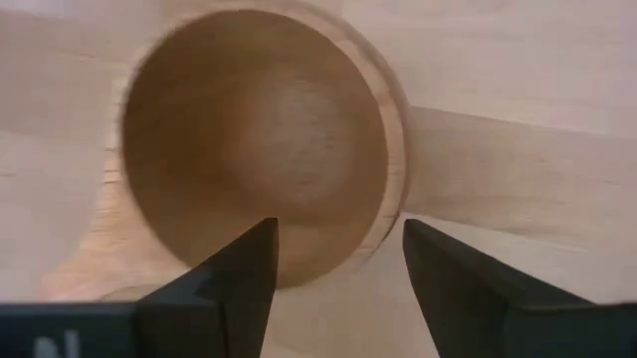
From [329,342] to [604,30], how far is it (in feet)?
0.630

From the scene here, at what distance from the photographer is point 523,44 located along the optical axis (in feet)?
0.427

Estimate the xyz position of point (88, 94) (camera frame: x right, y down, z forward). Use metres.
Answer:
(-0.120, -0.044, 0.167)

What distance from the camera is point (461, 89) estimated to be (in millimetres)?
138

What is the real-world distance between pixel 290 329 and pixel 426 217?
0.330ft

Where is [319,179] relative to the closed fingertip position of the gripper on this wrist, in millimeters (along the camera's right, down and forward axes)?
(-10, -18, 41)

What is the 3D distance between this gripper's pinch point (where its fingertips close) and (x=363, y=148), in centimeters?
4.3

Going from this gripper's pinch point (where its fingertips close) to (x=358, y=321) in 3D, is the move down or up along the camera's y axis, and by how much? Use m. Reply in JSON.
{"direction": "down", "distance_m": 0.059}

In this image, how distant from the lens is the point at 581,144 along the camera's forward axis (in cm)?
13.6

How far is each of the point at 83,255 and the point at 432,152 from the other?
0.151m

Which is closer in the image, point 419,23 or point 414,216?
point 419,23

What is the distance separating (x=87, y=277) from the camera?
12.6cm

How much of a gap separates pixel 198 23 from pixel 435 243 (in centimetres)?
10.2

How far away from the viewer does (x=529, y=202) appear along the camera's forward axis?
14.6 centimetres

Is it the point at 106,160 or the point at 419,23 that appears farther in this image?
the point at 106,160

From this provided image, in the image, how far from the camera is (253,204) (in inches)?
5.97

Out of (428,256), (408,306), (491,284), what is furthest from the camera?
(408,306)

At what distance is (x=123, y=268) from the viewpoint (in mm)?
122

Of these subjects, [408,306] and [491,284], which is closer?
[491,284]

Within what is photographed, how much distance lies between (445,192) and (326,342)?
108 mm

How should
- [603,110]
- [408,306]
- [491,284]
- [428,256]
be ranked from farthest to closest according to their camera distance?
1. [408,306]
2. [603,110]
3. [428,256]
4. [491,284]

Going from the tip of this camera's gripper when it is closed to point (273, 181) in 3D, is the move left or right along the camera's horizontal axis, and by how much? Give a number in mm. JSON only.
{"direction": "left", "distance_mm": 32}

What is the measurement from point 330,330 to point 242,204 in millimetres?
90

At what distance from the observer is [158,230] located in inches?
4.57

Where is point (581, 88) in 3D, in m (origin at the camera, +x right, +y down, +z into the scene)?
(0.107, -0.037, 0.130)

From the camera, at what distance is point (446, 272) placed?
8.1cm

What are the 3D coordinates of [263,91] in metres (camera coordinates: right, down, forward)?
(-0.024, -0.038, 0.142)
